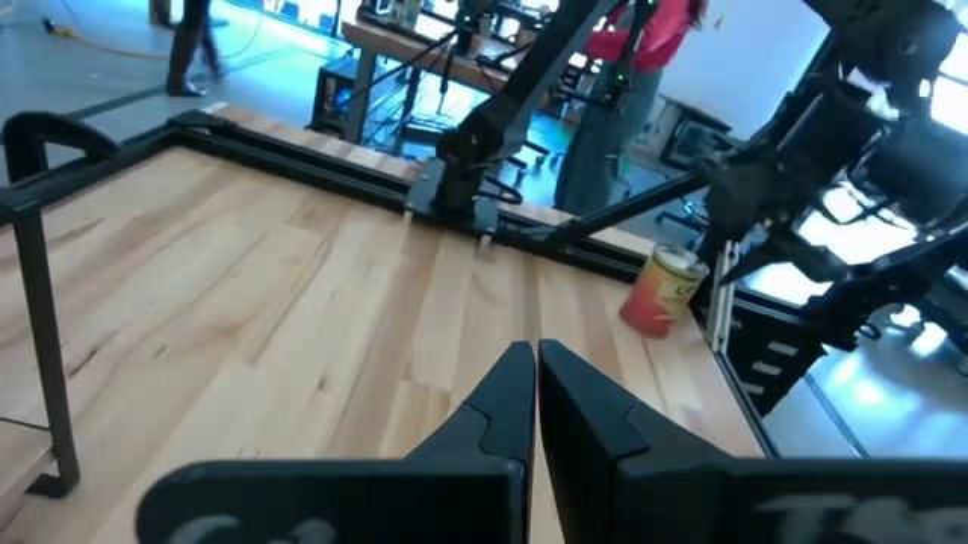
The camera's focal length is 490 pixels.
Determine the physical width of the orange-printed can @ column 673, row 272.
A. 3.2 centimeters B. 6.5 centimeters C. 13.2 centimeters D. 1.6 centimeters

B.

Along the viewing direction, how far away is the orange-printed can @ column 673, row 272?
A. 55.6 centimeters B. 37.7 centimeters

A.

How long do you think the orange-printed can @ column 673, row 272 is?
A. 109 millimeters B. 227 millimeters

A.

